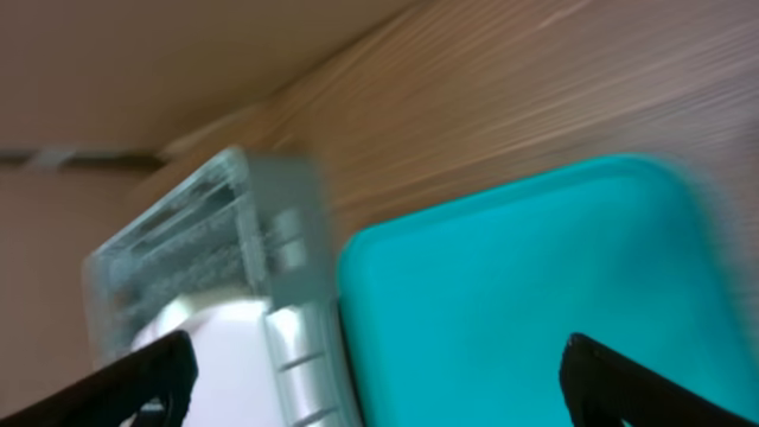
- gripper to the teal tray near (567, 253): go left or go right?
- right
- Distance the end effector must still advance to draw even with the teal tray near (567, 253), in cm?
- 17.6 cm
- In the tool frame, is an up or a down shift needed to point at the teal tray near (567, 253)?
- down
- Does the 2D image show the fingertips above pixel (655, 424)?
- yes
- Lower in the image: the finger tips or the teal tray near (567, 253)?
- the finger tips
